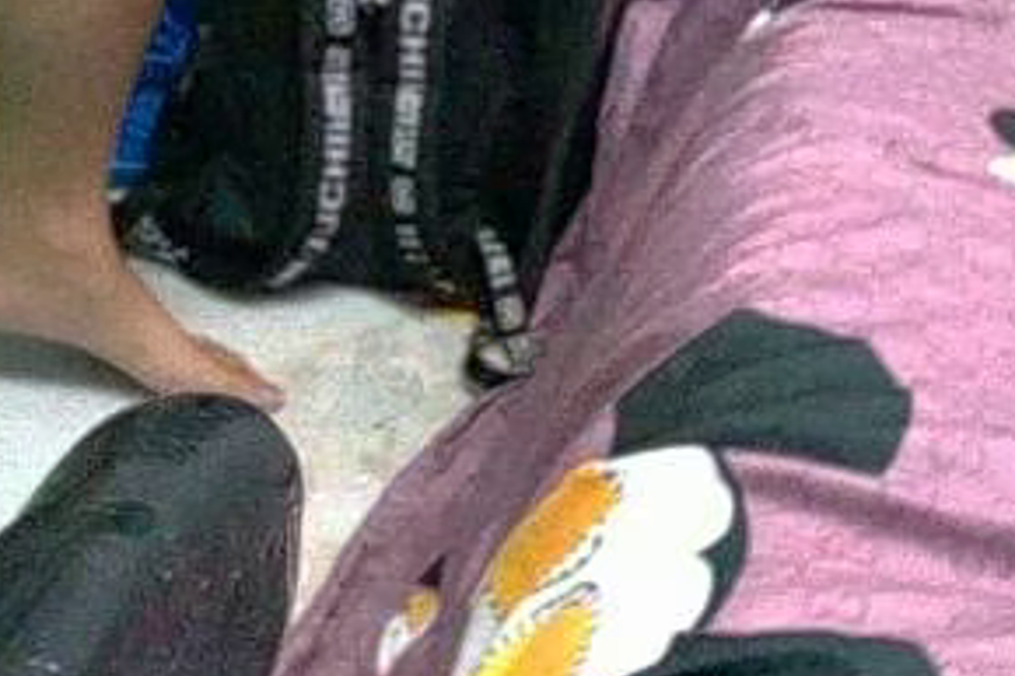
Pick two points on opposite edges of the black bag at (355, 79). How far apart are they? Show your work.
Actual span: about 27.2 cm
Opposite edges: (208, 29), (536, 142)
Span in the image = sqrt((536 - 208)^2 + (142 - 29)^2) = 347 px
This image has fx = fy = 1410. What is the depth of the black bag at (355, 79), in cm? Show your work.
Distance = focal length * actual span / span in the image = 1410 * 27.2 / 347 = 110.5 cm
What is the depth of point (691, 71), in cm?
101.2
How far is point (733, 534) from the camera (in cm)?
37.8
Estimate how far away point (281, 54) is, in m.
1.086
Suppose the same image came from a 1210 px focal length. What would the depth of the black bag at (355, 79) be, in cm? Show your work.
Distance = focal length * actual span / span in the image = 1210 * 27.2 / 347 = 94.8 cm
